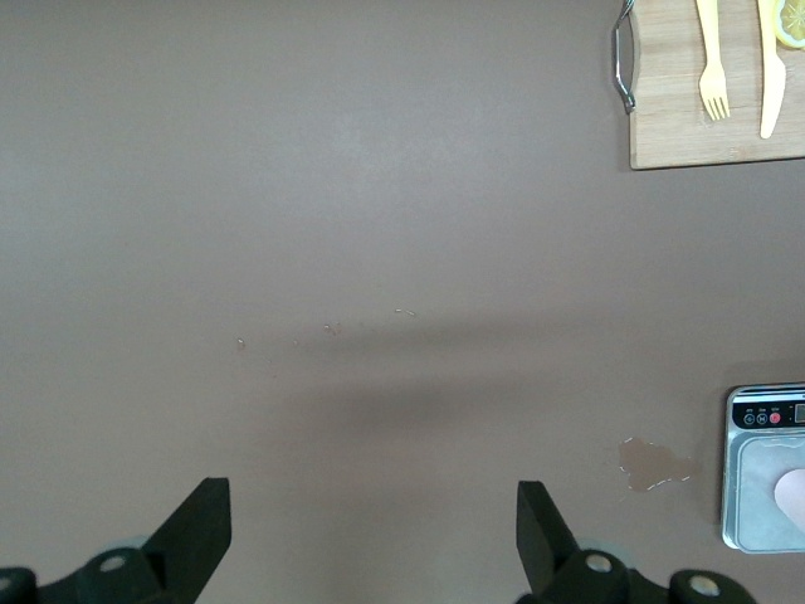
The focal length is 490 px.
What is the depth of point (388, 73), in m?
0.519
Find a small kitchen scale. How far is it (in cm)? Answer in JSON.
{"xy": [764, 464], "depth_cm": 55.1}
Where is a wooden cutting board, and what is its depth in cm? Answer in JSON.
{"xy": [674, 132], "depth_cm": 52.2}
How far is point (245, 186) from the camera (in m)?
0.540
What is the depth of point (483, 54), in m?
0.515
